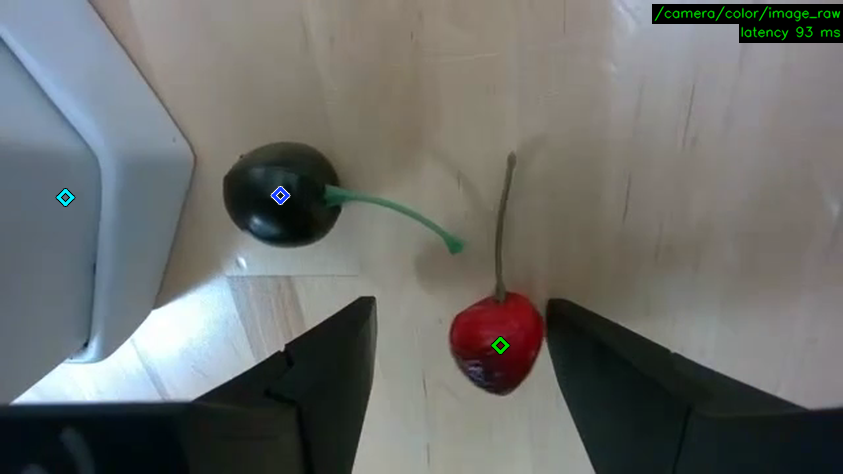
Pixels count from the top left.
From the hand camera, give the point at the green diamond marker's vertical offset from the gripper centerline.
0.4 cm down
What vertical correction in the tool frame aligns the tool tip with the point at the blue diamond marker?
3.2 cm up
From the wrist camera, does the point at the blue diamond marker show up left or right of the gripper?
Left
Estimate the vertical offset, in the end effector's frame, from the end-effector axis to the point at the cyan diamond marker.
3.4 cm up
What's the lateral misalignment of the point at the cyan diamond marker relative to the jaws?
8.5 cm left
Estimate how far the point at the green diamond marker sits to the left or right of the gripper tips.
0.8 cm right
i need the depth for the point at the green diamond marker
10.4 cm
